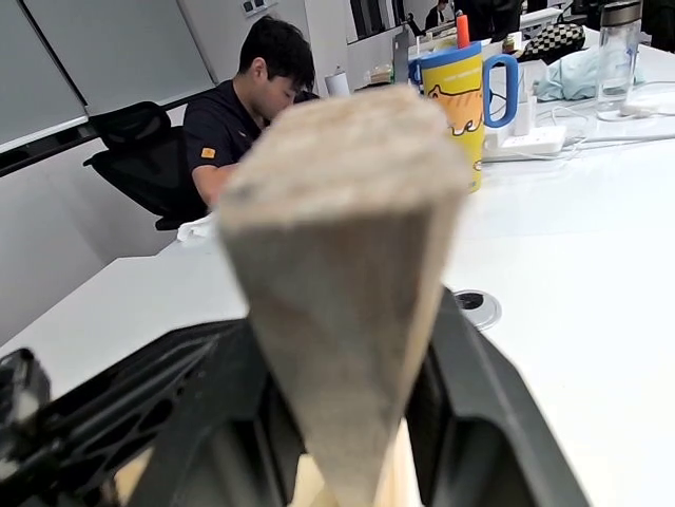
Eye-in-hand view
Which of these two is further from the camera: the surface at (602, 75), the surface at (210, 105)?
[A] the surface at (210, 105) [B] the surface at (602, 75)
[A]
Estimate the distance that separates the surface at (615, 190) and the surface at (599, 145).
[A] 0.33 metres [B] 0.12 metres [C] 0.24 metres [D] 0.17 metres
[D]
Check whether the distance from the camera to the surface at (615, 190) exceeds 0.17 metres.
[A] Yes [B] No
[A]
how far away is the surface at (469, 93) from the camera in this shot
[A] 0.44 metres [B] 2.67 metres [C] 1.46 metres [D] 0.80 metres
[A]
